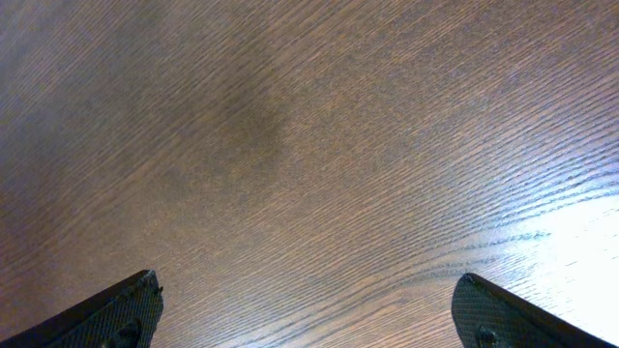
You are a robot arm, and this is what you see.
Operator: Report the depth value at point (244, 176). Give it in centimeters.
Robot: Depth: 22.2 cm.
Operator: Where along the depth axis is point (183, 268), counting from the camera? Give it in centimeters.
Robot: I'd say 24.4 cm.
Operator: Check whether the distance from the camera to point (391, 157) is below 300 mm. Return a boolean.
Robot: true
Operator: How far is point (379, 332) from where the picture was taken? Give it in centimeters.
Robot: Depth: 21.7 cm.
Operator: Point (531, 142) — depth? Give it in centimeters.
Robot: The camera is 18.1 cm from point (531, 142).
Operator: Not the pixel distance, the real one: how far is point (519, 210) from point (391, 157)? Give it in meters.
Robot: My estimate is 0.082 m.
